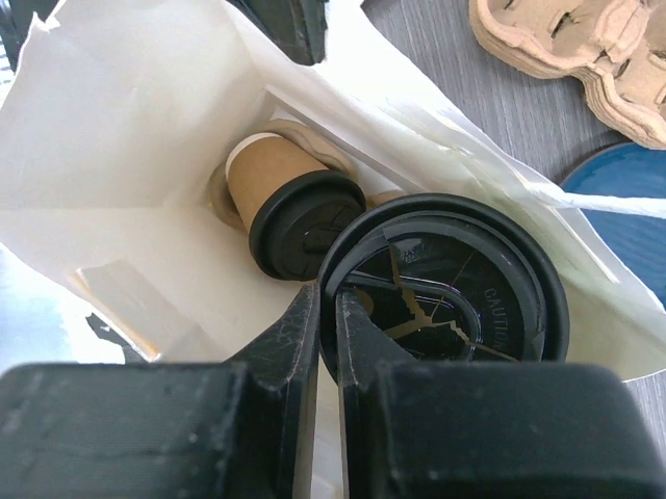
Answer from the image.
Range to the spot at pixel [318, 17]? 11.8 centimeters
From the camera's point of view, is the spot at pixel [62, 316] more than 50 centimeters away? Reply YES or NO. NO
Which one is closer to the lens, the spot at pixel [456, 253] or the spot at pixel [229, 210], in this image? the spot at pixel [456, 253]
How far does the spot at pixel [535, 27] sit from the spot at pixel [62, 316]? 51.1 centimeters
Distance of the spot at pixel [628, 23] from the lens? 28.9 centimeters
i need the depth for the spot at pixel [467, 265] 14.6 centimeters
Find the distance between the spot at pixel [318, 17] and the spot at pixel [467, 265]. 9.5 centimeters
